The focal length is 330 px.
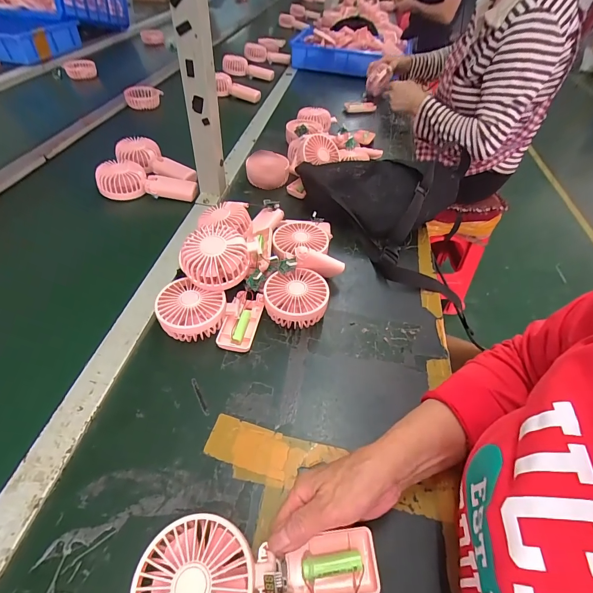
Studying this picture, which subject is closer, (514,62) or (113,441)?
(113,441)

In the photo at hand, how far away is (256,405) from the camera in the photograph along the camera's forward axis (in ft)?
1.268

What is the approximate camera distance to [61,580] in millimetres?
276

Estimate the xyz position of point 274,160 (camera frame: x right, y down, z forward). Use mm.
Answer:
(-45, -273, 670)

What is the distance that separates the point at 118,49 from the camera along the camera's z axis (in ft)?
4.109

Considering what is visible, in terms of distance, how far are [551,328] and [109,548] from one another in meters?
0.435

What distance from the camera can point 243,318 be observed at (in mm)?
451

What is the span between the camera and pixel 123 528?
0.991 feet

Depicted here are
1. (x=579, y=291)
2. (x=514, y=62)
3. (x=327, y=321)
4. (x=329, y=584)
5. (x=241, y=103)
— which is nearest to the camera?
(x=329, y=584)

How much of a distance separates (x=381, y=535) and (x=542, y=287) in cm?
155.3

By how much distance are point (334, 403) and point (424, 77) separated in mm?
1246

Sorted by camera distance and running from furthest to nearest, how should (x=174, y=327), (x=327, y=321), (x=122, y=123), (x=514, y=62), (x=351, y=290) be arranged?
1. (x=122, y=123)
2. (x=514, y=62)
3. (x=351, y=290)
4. (x=327, y=321)
5. (x=174, y=327)

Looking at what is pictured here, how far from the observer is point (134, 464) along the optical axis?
33.8 cm

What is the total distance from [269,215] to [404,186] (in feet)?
0.781

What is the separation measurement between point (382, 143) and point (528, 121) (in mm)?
374

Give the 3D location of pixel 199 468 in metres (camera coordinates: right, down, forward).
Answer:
(-0.099, 0.174, 0.339)

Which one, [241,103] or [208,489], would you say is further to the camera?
[241,103]

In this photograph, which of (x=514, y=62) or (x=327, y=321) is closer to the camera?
(x=327, y=321)

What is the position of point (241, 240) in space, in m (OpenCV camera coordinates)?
(-0.073, -0.073, 0.440)

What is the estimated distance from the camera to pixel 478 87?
84.8 cm

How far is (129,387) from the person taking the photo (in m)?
0.390

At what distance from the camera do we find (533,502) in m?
0.183

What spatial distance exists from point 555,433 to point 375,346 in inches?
9.99
